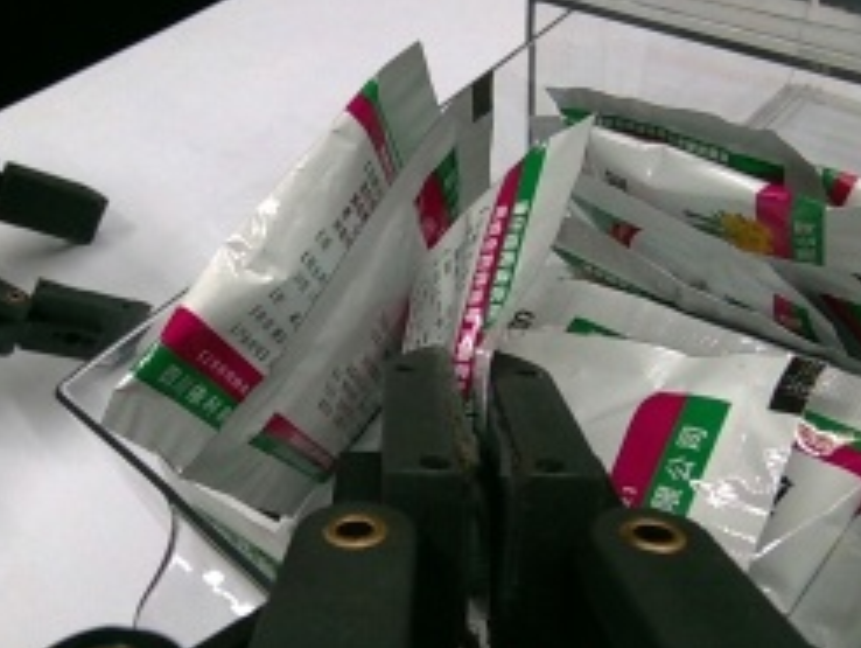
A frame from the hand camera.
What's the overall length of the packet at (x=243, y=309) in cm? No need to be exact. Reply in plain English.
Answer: The length of the packet at (x=243, y=309) is about 8 centimeters.
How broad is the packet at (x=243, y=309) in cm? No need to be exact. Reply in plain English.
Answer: The span of the packet at (x=243, y=309) from edge to edge is 2 centimeters.
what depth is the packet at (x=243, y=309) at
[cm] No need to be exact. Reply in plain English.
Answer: The packet at (x=243, y=309) has a depth from the camera of 13 centimeters.
